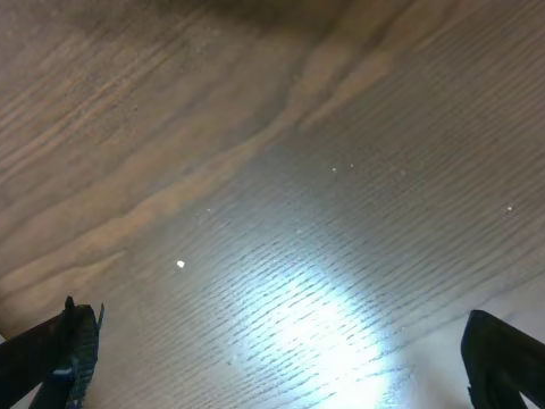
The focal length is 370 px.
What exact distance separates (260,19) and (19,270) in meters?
0.221

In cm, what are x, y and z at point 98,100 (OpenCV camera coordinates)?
(-10.3, -6.1, 21.8)

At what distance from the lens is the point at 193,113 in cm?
21.8

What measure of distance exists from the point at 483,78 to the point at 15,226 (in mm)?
301

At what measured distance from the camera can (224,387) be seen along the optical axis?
10.29 inches

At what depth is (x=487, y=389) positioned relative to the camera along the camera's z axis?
3.30 inches

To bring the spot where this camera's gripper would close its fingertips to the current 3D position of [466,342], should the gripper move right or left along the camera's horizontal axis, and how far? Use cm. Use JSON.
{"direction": "right", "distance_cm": 4.9}

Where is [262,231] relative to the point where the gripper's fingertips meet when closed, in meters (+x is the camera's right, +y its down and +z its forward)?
(-0.008, -0.018, 0.139)

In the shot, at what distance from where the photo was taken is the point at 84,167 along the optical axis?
0.746 feet

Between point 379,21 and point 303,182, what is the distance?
100 millimetres

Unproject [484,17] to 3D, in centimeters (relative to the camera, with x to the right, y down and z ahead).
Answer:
(11.8, -10.4, 20.1)

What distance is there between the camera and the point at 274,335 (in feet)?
0.822

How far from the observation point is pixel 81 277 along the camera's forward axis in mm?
245

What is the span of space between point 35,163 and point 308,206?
17.0cm

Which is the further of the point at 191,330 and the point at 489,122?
the point at 191,330

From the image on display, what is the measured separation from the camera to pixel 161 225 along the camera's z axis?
0.770ft

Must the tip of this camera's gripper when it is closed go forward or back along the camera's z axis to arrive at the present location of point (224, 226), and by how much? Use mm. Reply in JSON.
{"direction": "forward", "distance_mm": 139}

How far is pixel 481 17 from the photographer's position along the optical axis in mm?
201

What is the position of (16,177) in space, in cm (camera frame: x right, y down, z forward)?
(-15.9, -1.7, 23.0)

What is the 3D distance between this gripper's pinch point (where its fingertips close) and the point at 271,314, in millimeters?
157

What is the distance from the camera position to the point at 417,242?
0.233 meters

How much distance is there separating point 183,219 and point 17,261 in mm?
115

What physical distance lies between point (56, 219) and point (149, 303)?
8.0 centimetres
